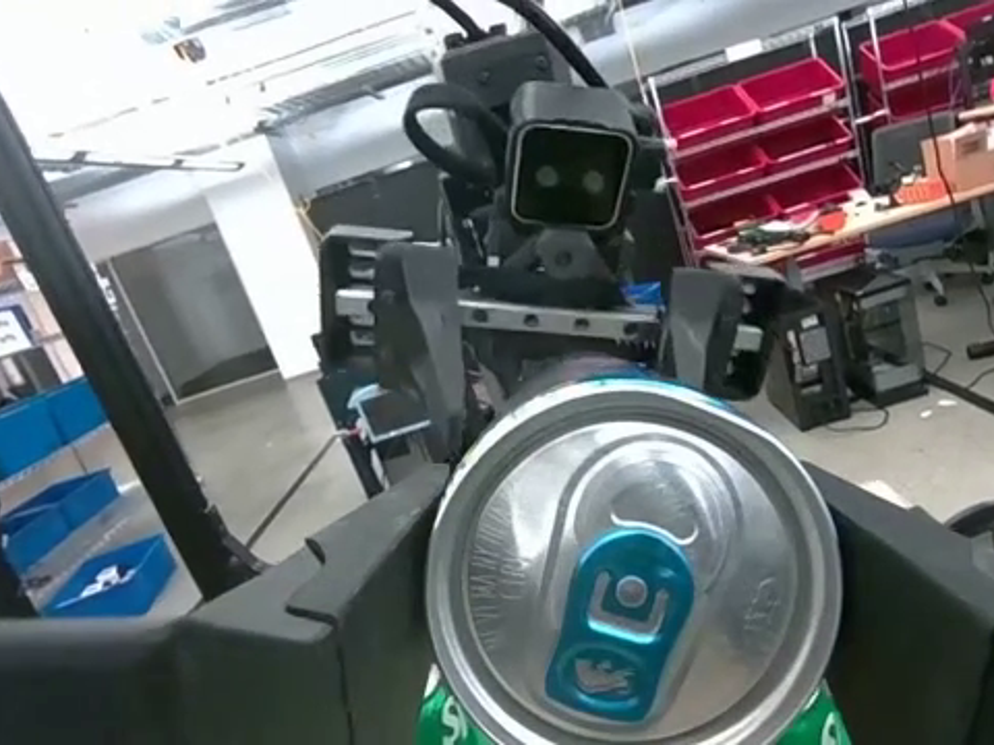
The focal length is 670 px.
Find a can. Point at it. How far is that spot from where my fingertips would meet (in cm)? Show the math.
Where the fingertips would meet: at (611, 489), depth ≈ 10.9 cm
Can: at (634, 565), depth ≈ 8.5 cm
Forward = object depth - fingertip depth = 8.5 - 10.9 = -2.4 cm
Right of the fingertips ≈ 0.1 cm
Down from the fingertips ≈ 0.6 cm
Straight-line distance = √(forward² + right² + down²) = √((-2.4)² + 0.1² + 0.6²) = 2.5 cm
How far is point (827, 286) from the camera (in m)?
2.997
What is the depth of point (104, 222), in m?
5.059
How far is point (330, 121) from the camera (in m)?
4.863
